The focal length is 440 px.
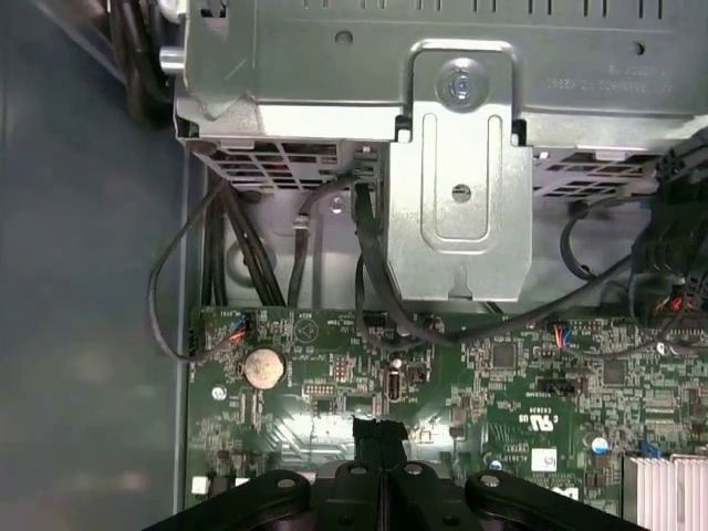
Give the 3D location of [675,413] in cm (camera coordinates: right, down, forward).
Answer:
(17.1, 7.5, 22.9)

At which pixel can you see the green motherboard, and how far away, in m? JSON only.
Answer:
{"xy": [498, 377], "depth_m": 0.230}

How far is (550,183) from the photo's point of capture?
0.206m

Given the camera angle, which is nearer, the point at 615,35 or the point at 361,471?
the point at 361,471

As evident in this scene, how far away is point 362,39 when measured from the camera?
14.9cm

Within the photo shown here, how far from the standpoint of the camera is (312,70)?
5.85 inches

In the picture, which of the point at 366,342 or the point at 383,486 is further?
the point at 366,342

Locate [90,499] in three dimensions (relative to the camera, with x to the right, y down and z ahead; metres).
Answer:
(-0.090, 0.079, 0.149)

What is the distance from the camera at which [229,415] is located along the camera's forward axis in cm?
22.9

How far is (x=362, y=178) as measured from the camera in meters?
0.170

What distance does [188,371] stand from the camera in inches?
9.06

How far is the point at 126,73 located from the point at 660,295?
0.878ft

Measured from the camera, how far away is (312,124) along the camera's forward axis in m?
0.151

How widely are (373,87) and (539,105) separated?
2.26 inches

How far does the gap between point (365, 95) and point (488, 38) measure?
1.85 inches

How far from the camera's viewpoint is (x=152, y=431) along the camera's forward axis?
0.195m

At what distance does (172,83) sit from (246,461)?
7.17 inches

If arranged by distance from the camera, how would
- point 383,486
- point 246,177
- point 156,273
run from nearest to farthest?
point 383,486 → point 156,273 → point 246,177
